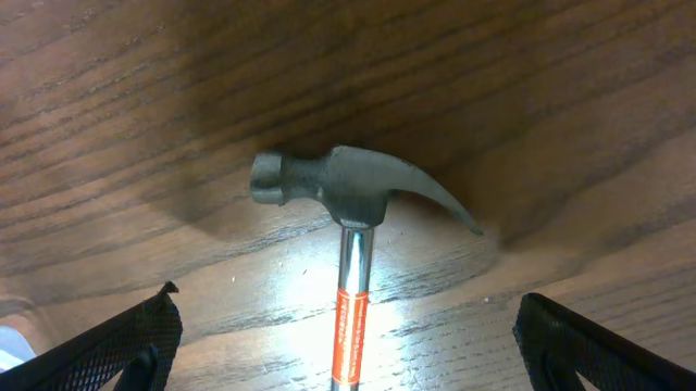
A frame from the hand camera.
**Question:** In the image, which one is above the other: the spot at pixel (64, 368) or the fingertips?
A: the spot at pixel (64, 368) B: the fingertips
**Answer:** B

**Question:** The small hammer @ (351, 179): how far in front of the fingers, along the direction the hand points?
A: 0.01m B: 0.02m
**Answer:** B

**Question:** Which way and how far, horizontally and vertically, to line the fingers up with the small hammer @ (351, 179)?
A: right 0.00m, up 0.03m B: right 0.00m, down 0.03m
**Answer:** A

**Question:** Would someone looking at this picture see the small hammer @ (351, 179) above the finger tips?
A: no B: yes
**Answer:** B

